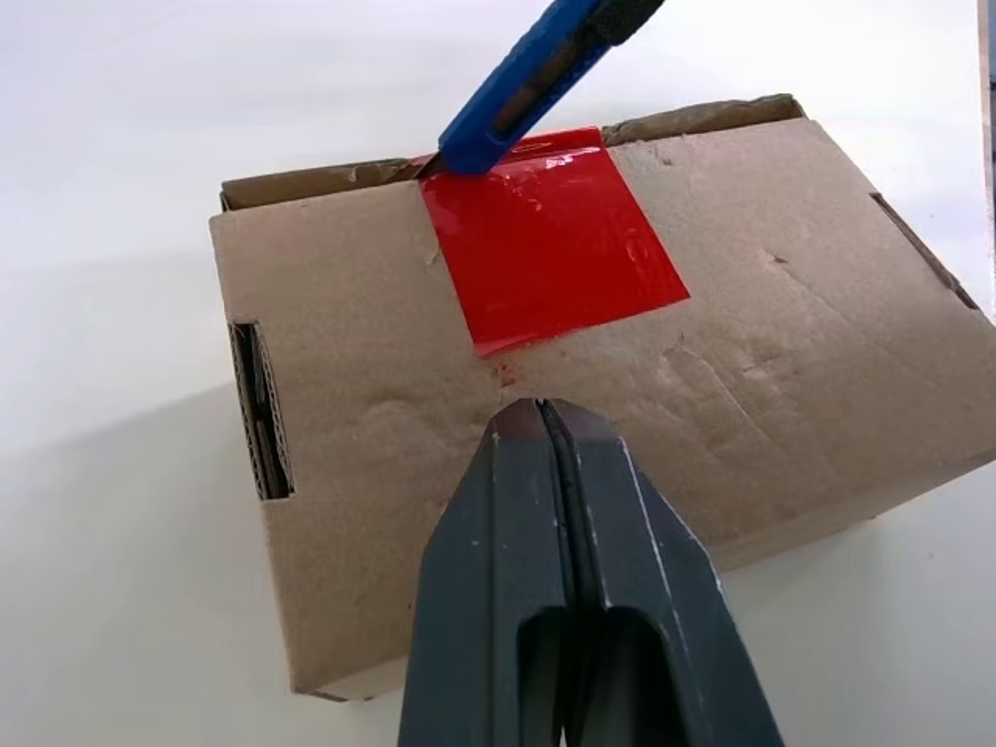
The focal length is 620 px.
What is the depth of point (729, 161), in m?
0.142
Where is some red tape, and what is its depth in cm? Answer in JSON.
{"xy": [554, 252], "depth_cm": 12.3}
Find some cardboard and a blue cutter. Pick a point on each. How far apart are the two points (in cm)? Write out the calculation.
Cardboard: pixel (794, 400), depth: about 11.2 cm
Blue cutter: pixel (576, 31), depth: about 11.0 cm
Gap in the image plane: about 7.8 cm
Depth gap = 11.2 - 11.0 = 0.2 cm
Distance = sqrt(gap in the image plane^2 + depth gap^2) = sqrt(7.8^2 + 0.2^2) = 7.8 cm
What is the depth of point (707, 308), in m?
0.120
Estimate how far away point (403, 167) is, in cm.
13.0
